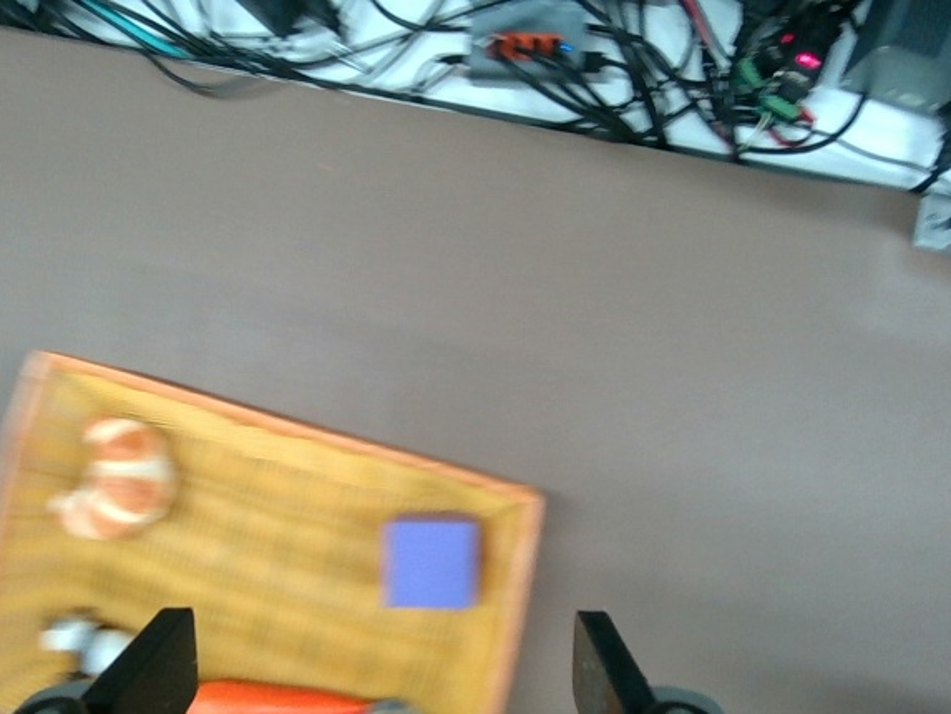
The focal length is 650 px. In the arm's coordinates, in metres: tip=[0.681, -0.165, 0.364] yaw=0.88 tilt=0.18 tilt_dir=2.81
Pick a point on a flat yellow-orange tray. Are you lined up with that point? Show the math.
Flat yellow-orange tray: at (254, 497)
Going straight down, the gripper lands at: (438, 525)
Gap right in the image ~ -0.154 m
Gap up in the image ~ 0.019 m
Image right, in the arm's axes = (cos(yaw), sin(yaw)) = (cos(0.88), sin(0.88)) = (0.637, 0.771)
Image up, in the arm's axes = (-sin(yaw), cos(yaw)) = (-0.771, 0.637)
Move = gap right * image right + gap up * image up = -0.154 * (0.637, 0.771) + 0.019 * (-0.771, 0.637) = (-0.113, -0.107) m
New position = tip + move = (0.681, -0.165) + (-0.113, -0.107) = (0.568, -0.272) m
Distance to move = sqrt((-0.113)**2 + (-0.107)**2) = 0.156 m
Lined up (within 0.02 m)? 0.156 >= 0.02, so no
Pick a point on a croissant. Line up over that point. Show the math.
Croissant: at (115, 482)
Going straight down, the gripper lands at: (438, 525)
Gap right in the image ~ -0.247 m
Gap up in the image ~ 0.034 m
Image right, in the arm's axes = (cos(yaw), sin(yaw)) = (cos(0.88), sin(0.88)) = (0.637, 0.771)
Image up, in the arm's axes = (-sin(yaw), cos(yaw)) = (-0.771, 0.637)
Move = gap right * image right + gap up * image up = -0.247 * (0.637, 0.771) + 0.034 * (-0.771, 0.637) = (-0.184, -0.169) m
New position = tip + move = (0.681, -0.165) + (-0.184, -0.169) = (0.497, -0.334) m
Distance to move = sqrt((-0.184)**2 + (-0.169)**2) = 0.250 m
Lined up before the move (within 0.02 m)? 0.250 >= 0.02, so no
